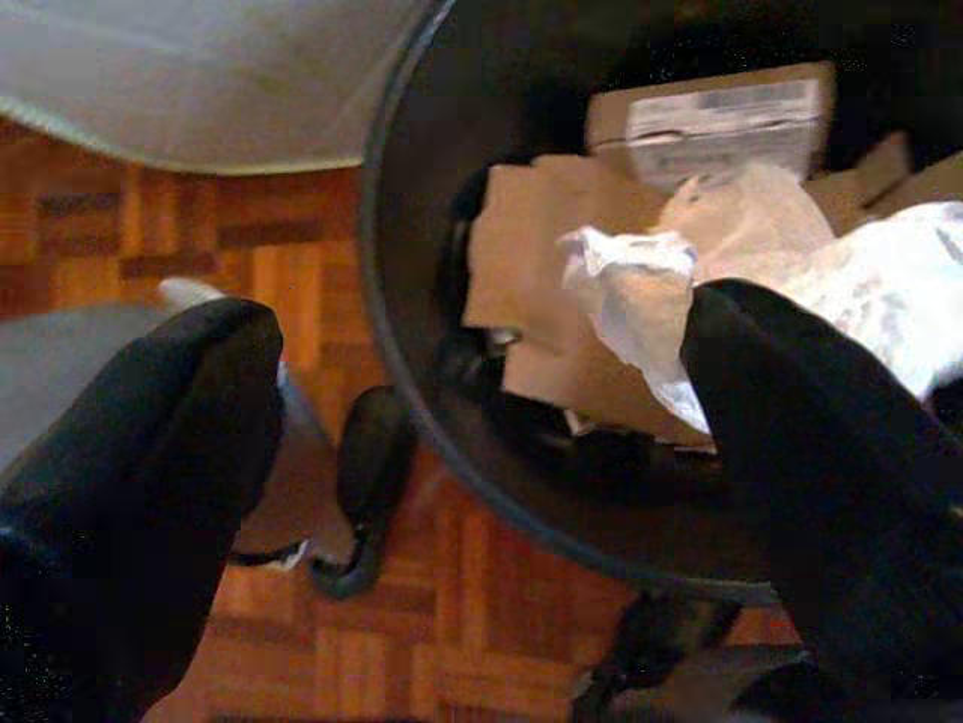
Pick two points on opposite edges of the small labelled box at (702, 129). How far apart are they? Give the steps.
Real size ≈ 12.8 cm
Edges: (586, 139), (828, 119)
Size in the image = sqrt((828 - 586)^2 + (139 - 119)^2) = 243 px
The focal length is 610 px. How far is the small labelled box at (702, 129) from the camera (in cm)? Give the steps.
Distance = focal length * real size / size in the image = 610 * 12.8 / 243 = 32.1 cm
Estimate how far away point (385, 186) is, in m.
0.261
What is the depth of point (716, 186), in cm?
35.1
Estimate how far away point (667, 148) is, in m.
0.348
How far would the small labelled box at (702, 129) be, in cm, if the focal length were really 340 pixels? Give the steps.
Distance = focal length * real size / size in the image = 340 * 12.8 / 243 = 17.9 cm
